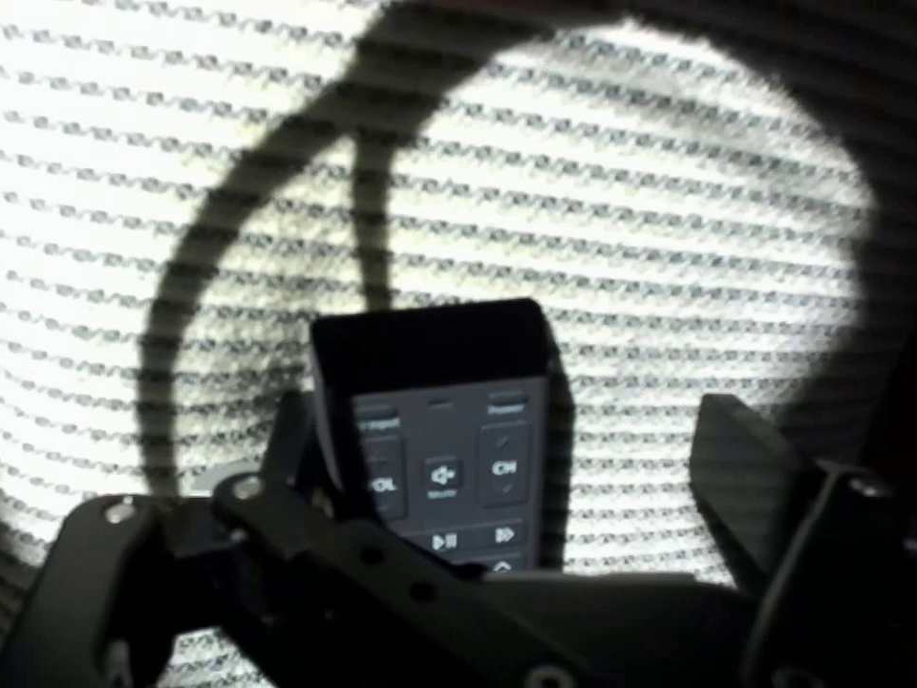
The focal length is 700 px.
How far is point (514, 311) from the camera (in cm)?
14.5
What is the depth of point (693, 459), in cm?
16.2
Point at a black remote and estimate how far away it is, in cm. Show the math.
Position in the image: (430, 374)
Endpoints: (321, 445), (547, 434)
Span in the image = √((547 − 321)² + (445 − 434)²) = 226 px
Real span ≈ 4.7 cm
Depth = focal length × real span / span in the image = 700 × 4.7 / 226 = 14.6 cm
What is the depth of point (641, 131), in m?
0.14
